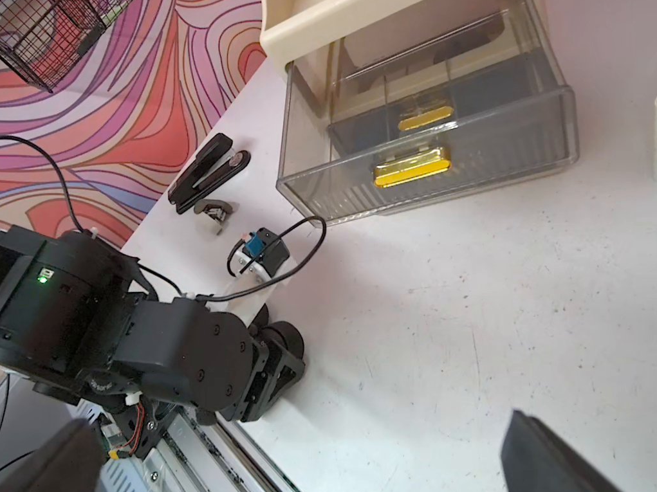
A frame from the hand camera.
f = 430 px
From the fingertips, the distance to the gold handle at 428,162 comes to 20.7 centimetres.
